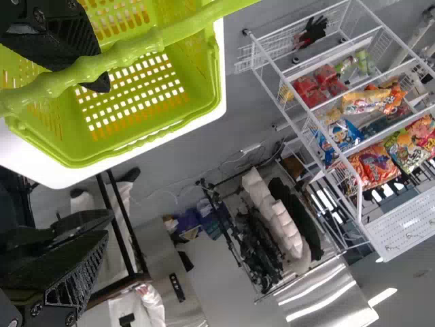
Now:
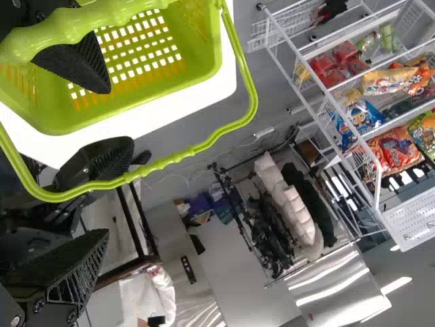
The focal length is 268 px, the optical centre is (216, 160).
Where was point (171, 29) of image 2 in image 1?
[174, 65]
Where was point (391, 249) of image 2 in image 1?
[376, 261]
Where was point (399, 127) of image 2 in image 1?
[377, 143]
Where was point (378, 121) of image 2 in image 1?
[357, 138]
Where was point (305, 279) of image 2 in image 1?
[294, 294]
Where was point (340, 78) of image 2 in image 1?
[321, 99]
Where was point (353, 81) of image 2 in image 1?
[333, 101]
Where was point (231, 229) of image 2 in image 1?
[220, 245]
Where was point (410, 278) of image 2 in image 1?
[396, 290]
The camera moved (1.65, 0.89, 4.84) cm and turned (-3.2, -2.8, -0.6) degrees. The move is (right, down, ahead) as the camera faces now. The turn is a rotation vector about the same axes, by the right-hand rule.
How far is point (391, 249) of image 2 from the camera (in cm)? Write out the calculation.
Match in image 1: (376, 261)
Lens distortion: small
Corrected for the turn = (376, 261) rotated by (3.2, 2.8, 0.6) degrees = (390, 249)
Shift in x = 390 − 391 = -1 px, too small to triangulate
Depth ≈ 665.9 cm
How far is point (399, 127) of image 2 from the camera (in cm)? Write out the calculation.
Match in image 1: (377, 143)
Lens distortion: small
Corrected for the turn = (377, 143) rotated by (3.2, 2.8, 0.6) degrees = (397, 129)
Shift in x = 397 − 399 = -2 px, too small to triangulate
Depth ≈ 137.0 cm
